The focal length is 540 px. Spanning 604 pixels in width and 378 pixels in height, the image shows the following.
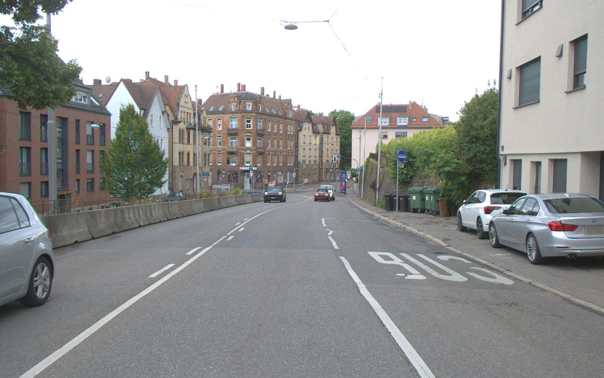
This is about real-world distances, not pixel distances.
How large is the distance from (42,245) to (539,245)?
954 cm

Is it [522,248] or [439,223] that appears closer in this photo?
[522,248]

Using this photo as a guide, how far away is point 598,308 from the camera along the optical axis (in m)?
7.30

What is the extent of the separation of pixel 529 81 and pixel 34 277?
1707 centimetres

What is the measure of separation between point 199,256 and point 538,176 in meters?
12.2

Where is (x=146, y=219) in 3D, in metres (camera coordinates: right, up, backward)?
(-6.41, -1.19, -22.13)

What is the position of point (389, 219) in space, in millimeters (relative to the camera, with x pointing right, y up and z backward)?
(4209, -1399, -25933)

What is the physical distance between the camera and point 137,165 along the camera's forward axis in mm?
34988

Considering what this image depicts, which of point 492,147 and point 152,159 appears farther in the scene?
point 152,159

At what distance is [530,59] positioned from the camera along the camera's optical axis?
18.3 meters

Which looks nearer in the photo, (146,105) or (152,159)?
(152,159)

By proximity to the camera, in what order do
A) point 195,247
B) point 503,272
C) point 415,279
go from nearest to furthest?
point 415,279 → point 503,272 → point 195,247

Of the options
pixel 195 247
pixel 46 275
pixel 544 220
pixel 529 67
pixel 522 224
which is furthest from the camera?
pixel 529 67

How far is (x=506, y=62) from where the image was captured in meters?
20.5

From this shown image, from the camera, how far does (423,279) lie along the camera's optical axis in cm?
899

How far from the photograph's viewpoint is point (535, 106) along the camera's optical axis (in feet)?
58.1

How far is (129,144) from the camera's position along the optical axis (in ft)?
119

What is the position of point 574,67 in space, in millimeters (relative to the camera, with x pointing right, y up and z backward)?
(7764, 3285, -15288)

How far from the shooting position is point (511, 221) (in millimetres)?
13038

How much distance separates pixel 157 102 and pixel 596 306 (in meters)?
70.2

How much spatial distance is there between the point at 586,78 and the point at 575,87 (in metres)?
0.63

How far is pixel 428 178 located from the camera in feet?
107

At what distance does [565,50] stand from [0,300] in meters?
15.4
